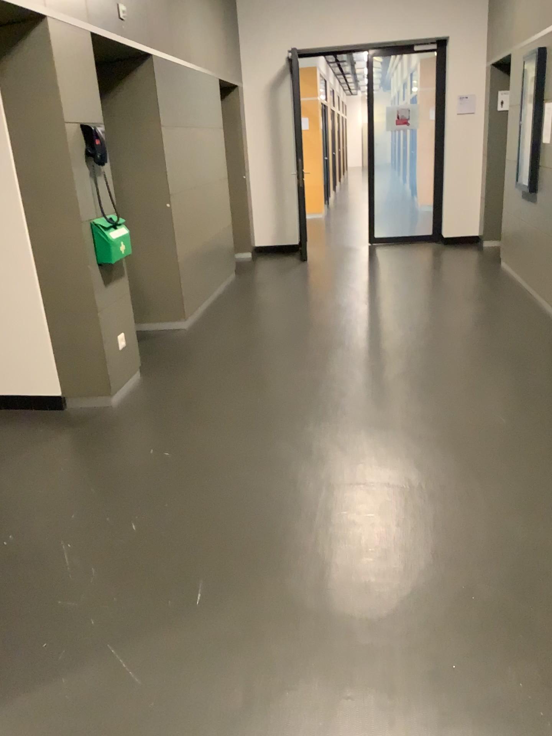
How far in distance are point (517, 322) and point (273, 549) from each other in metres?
3.14

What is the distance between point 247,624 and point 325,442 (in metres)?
1.23

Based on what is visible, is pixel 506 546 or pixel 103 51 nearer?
pixel 506 546

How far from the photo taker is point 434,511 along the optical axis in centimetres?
243

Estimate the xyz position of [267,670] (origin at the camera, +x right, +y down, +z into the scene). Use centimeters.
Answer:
(-2, 89, 175)

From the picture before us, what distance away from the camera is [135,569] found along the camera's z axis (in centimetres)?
222

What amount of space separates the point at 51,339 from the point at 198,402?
3.05ft

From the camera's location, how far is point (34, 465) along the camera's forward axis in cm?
302

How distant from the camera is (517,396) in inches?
134

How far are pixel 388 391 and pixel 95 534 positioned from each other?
6.15 ft

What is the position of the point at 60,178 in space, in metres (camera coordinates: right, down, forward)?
(-1.14, -0.96, 3.24)

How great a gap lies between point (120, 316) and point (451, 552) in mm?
2485

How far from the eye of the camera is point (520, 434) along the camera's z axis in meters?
2.98

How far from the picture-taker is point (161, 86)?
4645 mm

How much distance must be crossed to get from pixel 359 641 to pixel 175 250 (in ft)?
12.0

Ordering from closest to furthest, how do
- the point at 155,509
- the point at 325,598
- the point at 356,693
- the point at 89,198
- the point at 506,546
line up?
the point at 356,693 < the point at 325,598 < the point at 506,546 < the point at 155,509 < the point at 89,198

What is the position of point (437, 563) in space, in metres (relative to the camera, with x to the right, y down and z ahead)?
(0.57, 0.71, 2.14)

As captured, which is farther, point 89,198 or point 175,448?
point 89,198

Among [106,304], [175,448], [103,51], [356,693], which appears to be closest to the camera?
[356,693]

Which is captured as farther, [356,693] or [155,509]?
[155,509]

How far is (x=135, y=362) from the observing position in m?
4.07

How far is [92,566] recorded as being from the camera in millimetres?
2254

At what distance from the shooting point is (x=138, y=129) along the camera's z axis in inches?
183
